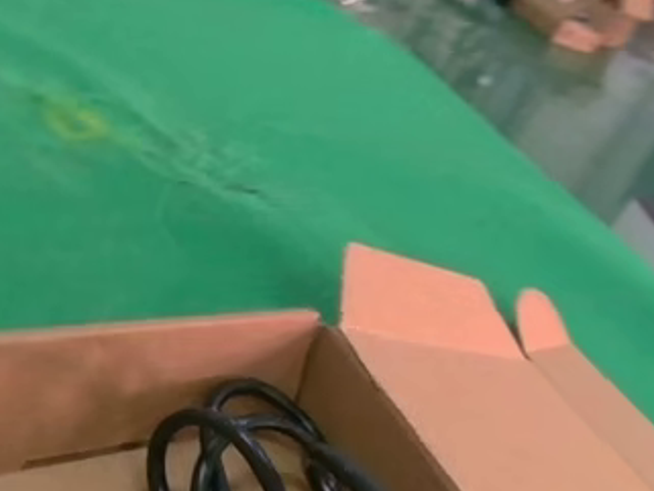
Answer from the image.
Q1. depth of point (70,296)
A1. roughly 36.2 cm

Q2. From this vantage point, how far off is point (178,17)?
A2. roughly 68.6 cm

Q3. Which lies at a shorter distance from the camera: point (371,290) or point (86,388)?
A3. point (86,388)

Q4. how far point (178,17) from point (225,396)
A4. roughly 45.9 cm

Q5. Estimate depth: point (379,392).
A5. roughly 31.2 cm

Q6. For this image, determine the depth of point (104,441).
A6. roughly 29.5 cm

